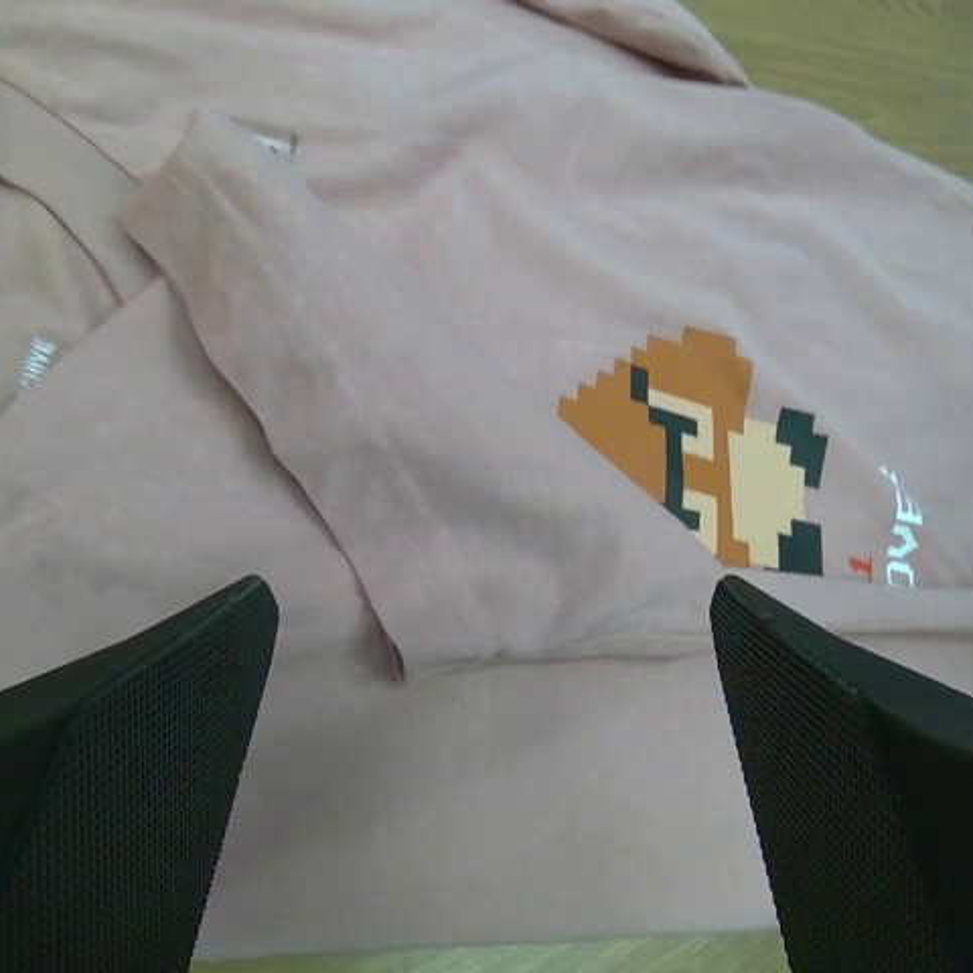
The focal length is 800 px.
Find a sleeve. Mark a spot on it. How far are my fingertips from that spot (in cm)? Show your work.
Where the fingertips would meet: at (488, 596), depth ≈ 14.9 cm
Sleeve: at (497, 542), depth ≈ 23.3 cm
Ahead = object depth - fingertip depth = 23.3 - 14.9 = 8.4 cm
Right of the fingertips ≈ -0.1 cm
Down from the fingertips ≈ -0.5 cm
Straight-line distance = √(ahead² + right² + down²) = √(8.4² + (-0.1)² + (-0.5)²) = 8.4 cm
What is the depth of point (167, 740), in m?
0.10
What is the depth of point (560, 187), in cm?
28.0
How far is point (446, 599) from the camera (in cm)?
22.1
